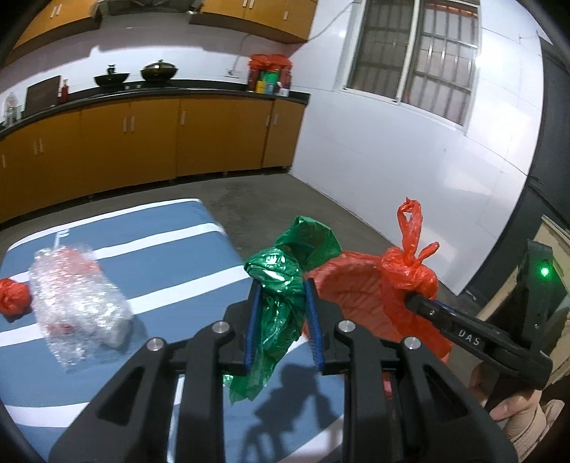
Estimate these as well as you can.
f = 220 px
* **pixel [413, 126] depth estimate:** 114.6 centimeters.
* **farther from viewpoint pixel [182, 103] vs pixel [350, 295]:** Pixel [182, 103].
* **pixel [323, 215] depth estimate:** 162.2 centimeters.
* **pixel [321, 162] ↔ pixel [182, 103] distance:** 126.1 centimeters.
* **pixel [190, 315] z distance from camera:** 24.7 centimeters.
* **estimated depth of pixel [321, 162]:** 186.7 centimeters.
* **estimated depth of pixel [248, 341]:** 7.3 centimeters.
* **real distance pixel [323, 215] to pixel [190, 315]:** 145.7 centimeters.
